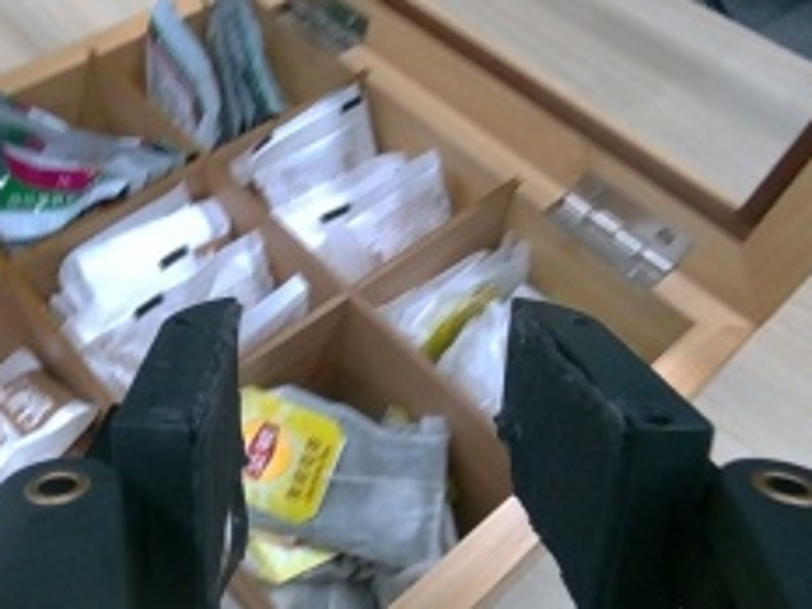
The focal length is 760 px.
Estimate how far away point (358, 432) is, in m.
0.198
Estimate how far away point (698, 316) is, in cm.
20.9
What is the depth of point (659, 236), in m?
0.220
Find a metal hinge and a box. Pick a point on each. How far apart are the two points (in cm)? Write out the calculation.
Metal hinge: at (635, 243), depth ~ 22.4 cm
Box: at (680, 264), depth ~ 21.8 cm
Offset across the image ~ 1.2 cm
Depth offset = 22.4 - 21.8 = 0.6 cm
Total distance = sqrt(offset across the image**2 + depth offset**2) = sqrt(1.2**2 + 0.6**2) = 1.3 cm
